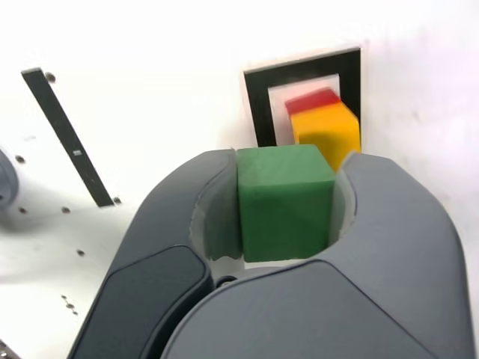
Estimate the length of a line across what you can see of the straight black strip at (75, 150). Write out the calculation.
Actual size ≈ 14.6 cm
Endpoints: (30, 70), (107, 205)
Size in the image = √((107 - 30)² + (205 - 70)²) = 155 px
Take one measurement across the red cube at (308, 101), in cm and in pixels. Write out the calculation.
Actual size ≈ 4.2 cm
Endpoints: (286, 108), (336, 93)
Size in the image = √((336 - 286)² + (108 - 93)²) = 52 px
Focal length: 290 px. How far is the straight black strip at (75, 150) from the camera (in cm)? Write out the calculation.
Distance from the camera = focal length × actual size / size in the image = 290 × 14.6 / 155 = 27.3 cm
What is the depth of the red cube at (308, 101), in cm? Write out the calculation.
Distance from the camera = focal length × actual size / size in the image = 290 × 4.2 / 52 = 23.4 cm
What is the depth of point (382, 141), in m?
0.275
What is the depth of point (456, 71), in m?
0.241
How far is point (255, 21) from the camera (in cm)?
22.7
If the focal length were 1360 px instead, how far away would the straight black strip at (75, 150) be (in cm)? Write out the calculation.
Distance from the camera = focal length × actual size / size in the image = 1360 × 14.6 / 155 = 128.1 cm
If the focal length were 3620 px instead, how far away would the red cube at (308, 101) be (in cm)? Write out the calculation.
Distance from the camera = focal length × actual size / size in the image = 3620 × 4.2 / 52 = 292.4 cm
